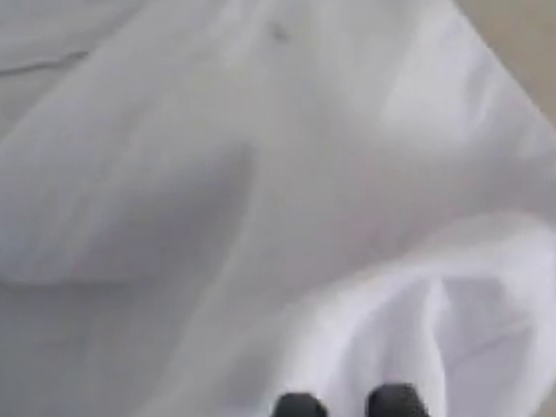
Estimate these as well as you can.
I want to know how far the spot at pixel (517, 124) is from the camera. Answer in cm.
17.8cm, roughly.

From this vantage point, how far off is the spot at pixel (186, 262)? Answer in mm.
186mm.

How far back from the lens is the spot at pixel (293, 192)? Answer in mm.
Close to 179mm.

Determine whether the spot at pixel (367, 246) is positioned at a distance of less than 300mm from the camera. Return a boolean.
True

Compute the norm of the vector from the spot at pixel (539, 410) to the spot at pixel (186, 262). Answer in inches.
My estimate is 2.8in.

